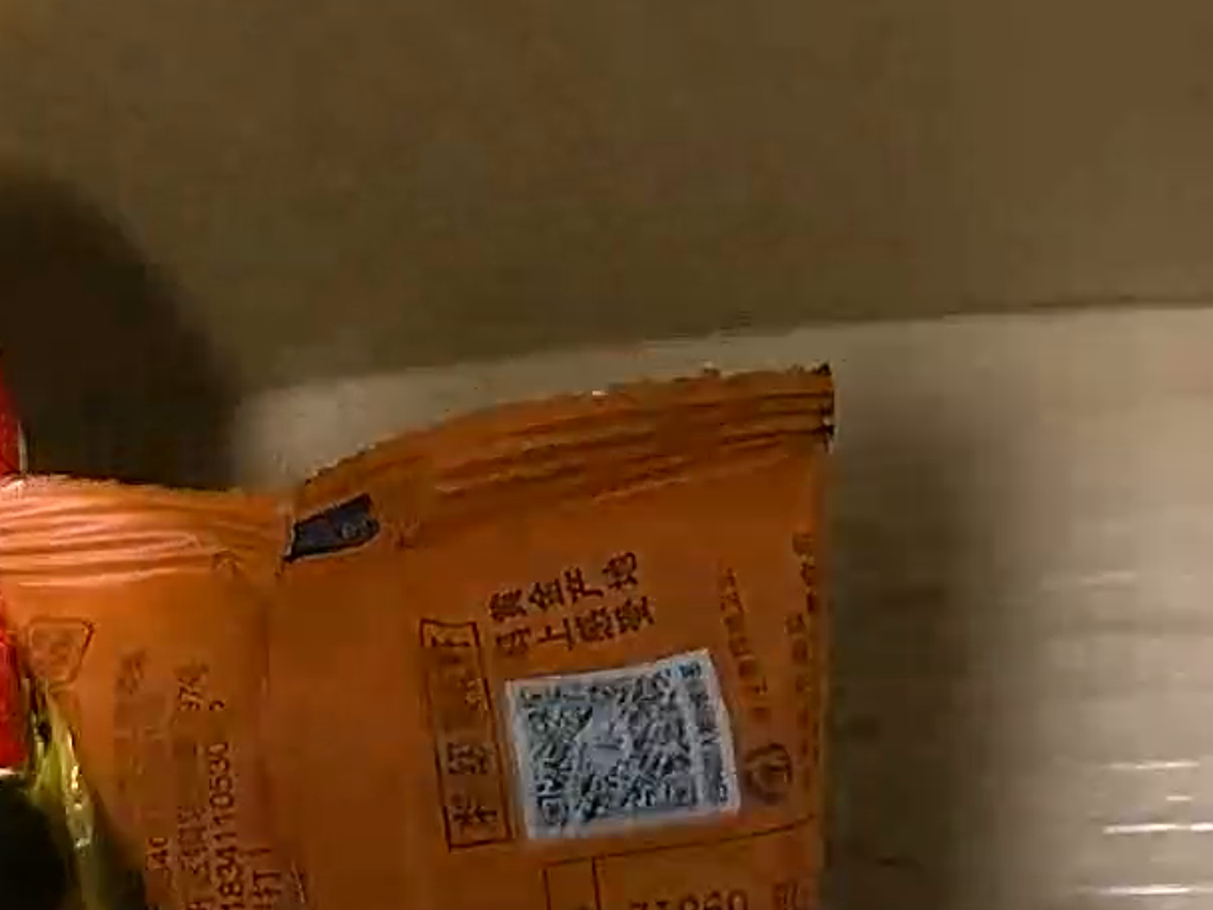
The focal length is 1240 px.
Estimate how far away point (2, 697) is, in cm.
11.8
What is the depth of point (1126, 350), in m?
0.147
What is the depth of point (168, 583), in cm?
11.0
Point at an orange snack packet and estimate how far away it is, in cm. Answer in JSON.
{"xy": [545, 709], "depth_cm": 9.5}
